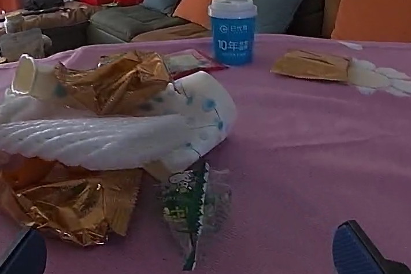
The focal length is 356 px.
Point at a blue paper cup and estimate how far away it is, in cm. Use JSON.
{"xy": [231, 30], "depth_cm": 40.2}
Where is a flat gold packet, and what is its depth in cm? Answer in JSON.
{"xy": [309, 65], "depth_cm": 37.8}
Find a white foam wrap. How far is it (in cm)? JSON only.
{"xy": [92, 143], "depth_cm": 16.2}
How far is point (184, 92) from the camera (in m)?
0.260
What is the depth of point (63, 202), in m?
0.203
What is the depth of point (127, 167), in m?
0.165
